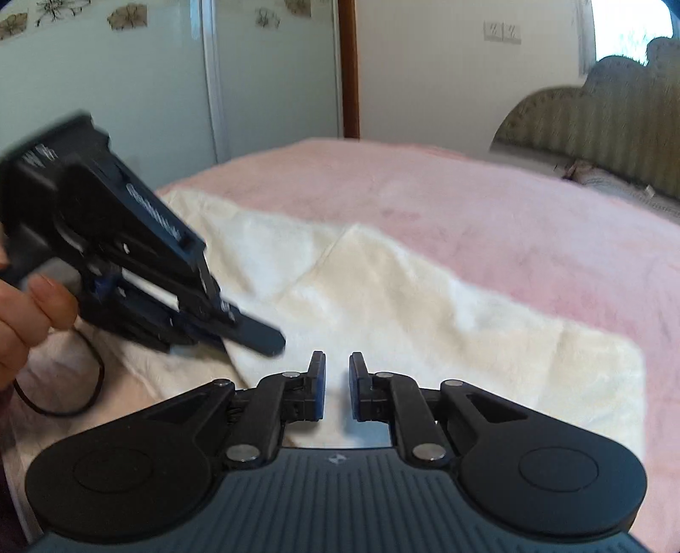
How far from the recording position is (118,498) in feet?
0.122

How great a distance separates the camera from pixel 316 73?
1.261 m

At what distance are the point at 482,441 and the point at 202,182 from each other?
1.971 feet

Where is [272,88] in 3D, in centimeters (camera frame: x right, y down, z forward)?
(-26.2, -80.3, 107.8)

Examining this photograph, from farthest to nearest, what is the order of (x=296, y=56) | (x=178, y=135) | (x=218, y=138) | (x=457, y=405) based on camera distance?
(x=296, y=56)
(x=218, y=138)
(x=178, y=135)
(x=457, y=405)

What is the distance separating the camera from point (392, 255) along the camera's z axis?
24.0cm

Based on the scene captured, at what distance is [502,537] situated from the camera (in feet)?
0.111

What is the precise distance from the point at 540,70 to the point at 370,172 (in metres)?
1.148

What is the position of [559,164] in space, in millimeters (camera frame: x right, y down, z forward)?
(961, -533, 1051)

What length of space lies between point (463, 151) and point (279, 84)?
0.888 m

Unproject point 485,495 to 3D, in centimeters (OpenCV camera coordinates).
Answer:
(2.5, 3.5, 4.2)

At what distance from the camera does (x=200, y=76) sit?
31.26 inches

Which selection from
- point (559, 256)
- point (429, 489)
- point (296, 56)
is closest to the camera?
point (429, 489)

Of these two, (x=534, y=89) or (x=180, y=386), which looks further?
(x=534, y=89)

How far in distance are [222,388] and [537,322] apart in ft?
0.667

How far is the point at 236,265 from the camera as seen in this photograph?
10.25 inches

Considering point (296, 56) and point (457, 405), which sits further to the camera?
point (296, 56)

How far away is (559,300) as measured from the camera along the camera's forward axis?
23.8 centimetres

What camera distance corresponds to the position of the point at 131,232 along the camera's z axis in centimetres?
10.8

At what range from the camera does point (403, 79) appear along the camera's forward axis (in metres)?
1.301

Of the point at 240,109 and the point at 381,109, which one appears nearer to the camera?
the point at 240,109

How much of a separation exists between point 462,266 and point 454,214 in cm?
12.9

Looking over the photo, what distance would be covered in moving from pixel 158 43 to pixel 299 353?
3.350 ft
